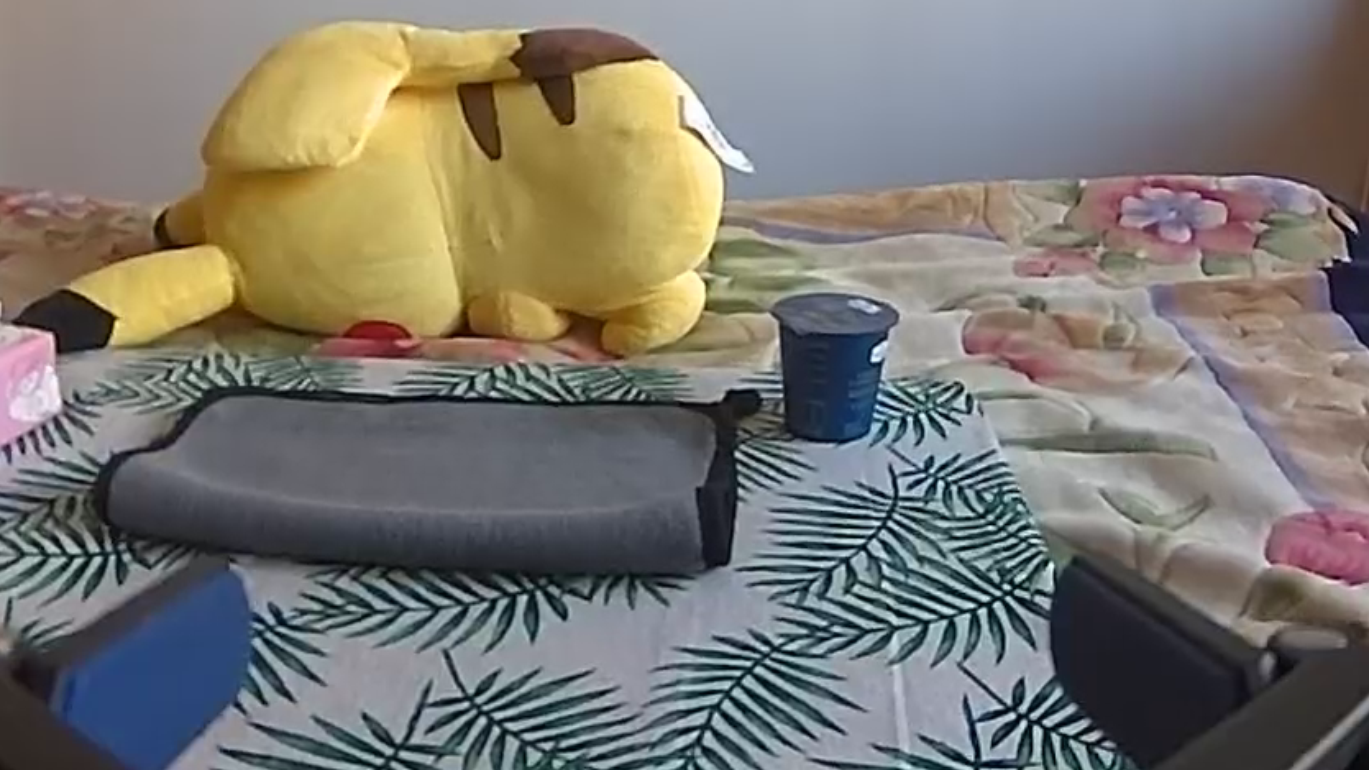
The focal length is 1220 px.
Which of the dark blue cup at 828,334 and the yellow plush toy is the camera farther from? yellow plush toy
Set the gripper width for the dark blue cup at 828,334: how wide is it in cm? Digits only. 5.2
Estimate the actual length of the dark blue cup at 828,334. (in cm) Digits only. 7.7
